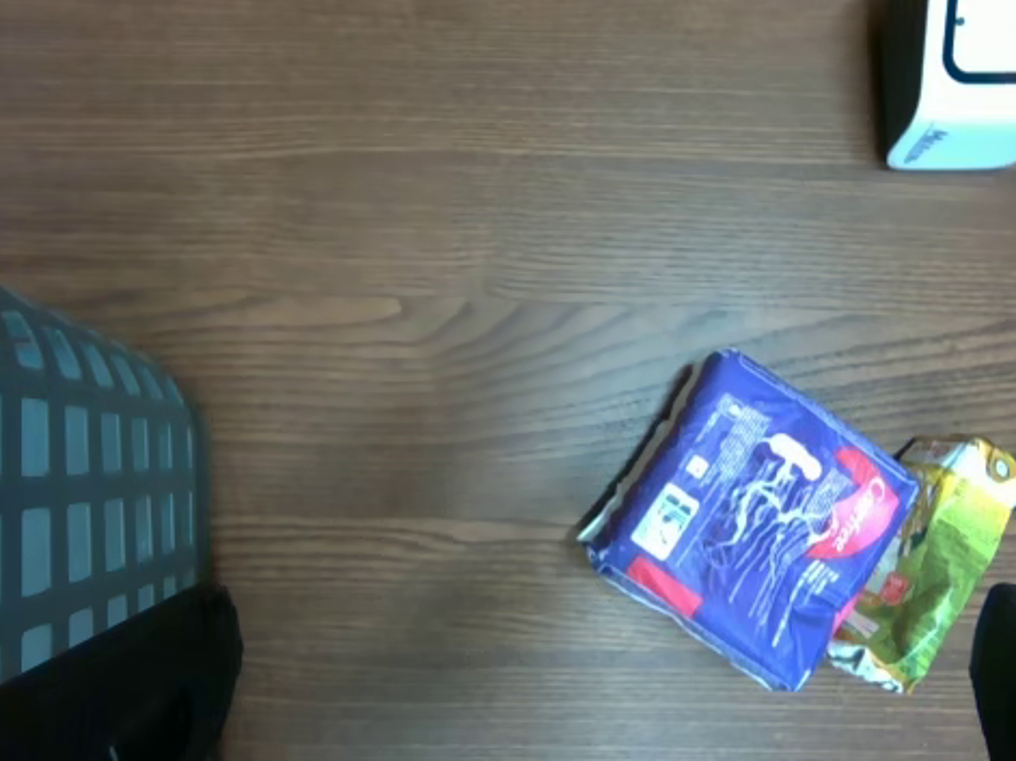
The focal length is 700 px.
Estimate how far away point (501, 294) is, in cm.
40.6
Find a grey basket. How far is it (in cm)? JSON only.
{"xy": [52, 436], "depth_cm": 23.1}
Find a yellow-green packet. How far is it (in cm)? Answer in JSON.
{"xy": [885, 643], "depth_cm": 34.2}
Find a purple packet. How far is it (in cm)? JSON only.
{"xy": [736, 535], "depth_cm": 33.6}
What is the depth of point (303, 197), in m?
0.405
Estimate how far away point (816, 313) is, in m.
0.416
